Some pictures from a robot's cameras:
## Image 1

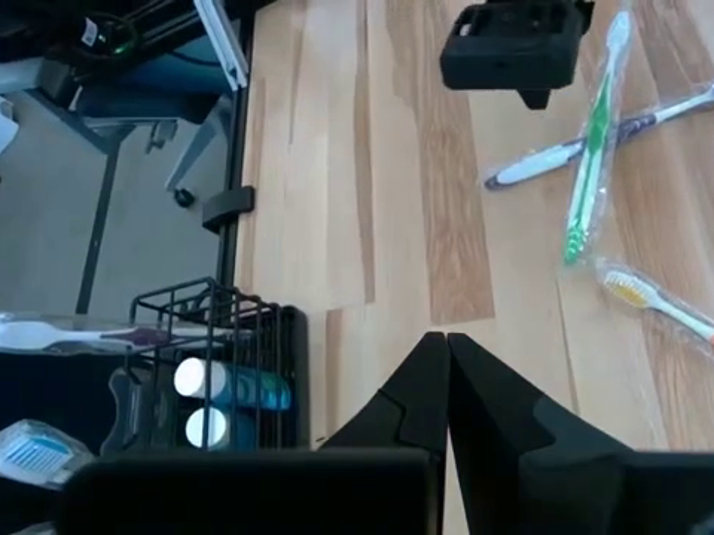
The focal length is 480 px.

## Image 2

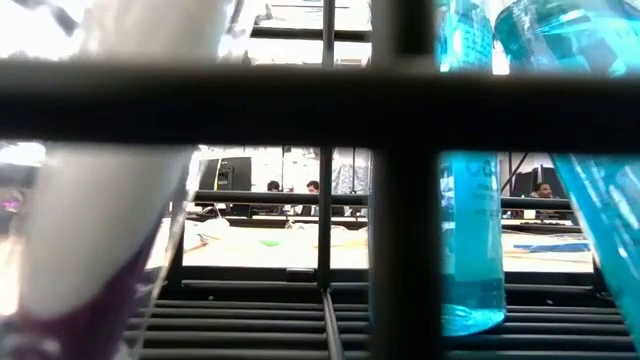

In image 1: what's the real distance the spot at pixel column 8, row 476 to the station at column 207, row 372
10.2 cm.
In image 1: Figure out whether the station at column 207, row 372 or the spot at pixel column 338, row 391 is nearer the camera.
The station at column 207, row 372.
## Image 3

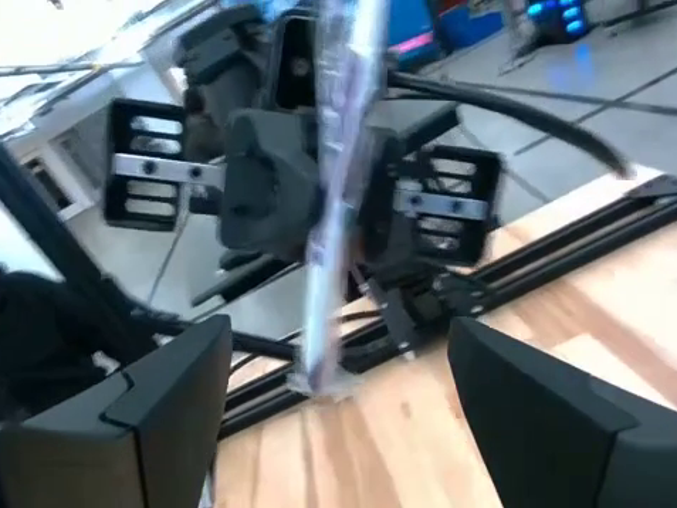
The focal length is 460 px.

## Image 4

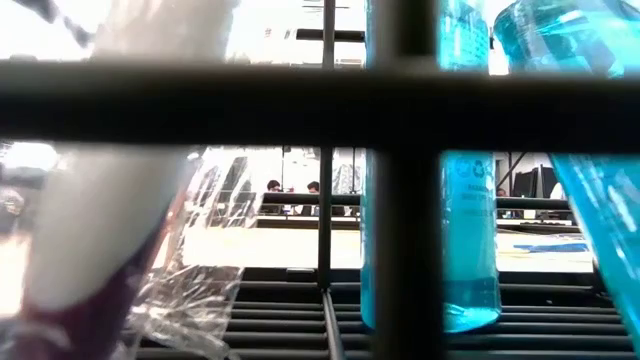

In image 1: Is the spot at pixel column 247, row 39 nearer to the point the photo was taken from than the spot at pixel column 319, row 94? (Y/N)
N.
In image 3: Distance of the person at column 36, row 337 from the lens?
117.7 cm.
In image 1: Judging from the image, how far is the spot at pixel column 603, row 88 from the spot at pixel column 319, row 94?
25.8 cm.
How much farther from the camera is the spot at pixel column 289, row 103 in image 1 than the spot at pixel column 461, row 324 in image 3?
38.3 cm.
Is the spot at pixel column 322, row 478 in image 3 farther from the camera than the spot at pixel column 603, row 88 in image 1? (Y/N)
Y.
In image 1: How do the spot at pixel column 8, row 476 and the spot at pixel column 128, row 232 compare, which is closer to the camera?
The spot at pixel column 8, row 476.
